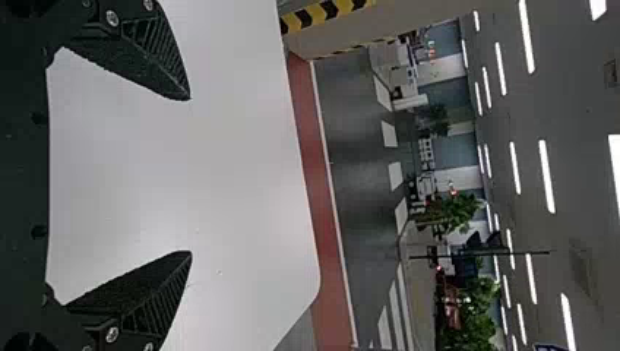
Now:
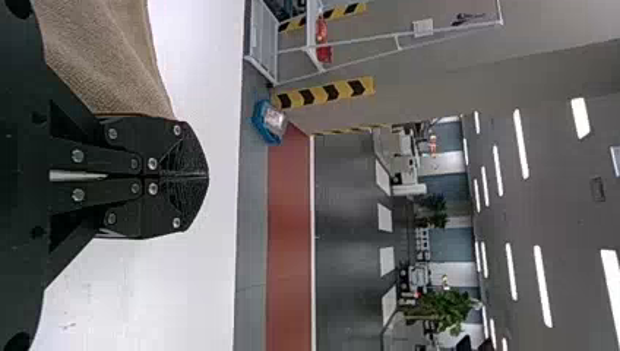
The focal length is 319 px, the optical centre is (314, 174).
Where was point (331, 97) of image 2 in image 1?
[330, 15]
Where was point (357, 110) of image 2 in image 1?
[358, 24]
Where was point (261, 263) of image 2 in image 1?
hidden
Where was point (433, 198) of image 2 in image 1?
[434, 107]
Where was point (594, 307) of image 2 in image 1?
[597, 190]
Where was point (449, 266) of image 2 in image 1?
[454, 172]
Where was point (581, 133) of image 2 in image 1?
[596, 13]
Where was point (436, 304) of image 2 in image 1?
[444, 209]
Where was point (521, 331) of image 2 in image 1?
[524, 221]
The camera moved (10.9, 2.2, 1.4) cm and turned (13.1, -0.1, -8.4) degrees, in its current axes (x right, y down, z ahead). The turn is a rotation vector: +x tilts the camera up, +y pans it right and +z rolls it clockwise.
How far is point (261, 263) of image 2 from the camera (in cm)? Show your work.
Match in image 1: hidden, so can't triangulate
Depth ~ 218.3 cm
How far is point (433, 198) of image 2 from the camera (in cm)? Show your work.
Match in image 1: (434, 107)
Lens distortion: small
With the camera's turn undone = (434, 107) rotated by (-13.1, 0.1, 8.4) degrees = (436, 199)
Shift in x = 436 - 433 = 3 px, too small to triangulate
Depth ~ 1418.7 cm
